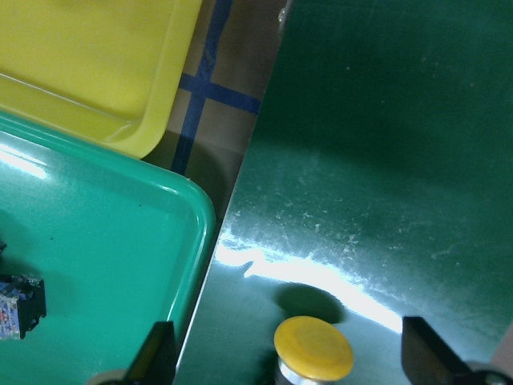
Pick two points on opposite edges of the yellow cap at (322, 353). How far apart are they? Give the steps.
Physical size ≈ 3.8 cm
Opposite edges: (276, 330), (351, 368)
Size in the image = √((351 − 276)² + (368 − 330)²) = 84 px
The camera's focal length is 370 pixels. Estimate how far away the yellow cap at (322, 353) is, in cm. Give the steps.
Distance from the camera = focal length × physical size ÷ size in the image = 370 × 3.8 ÷ 84 = 16.7 cm
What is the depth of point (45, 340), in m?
0.29
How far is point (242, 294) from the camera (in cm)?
19.3
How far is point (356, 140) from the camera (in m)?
0.17
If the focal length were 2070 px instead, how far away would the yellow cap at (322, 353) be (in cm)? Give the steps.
Distance from the camera = focal length × physical size ÷ size in the image = 2070 × 3.8 ÷ 84 = 93.6 cm
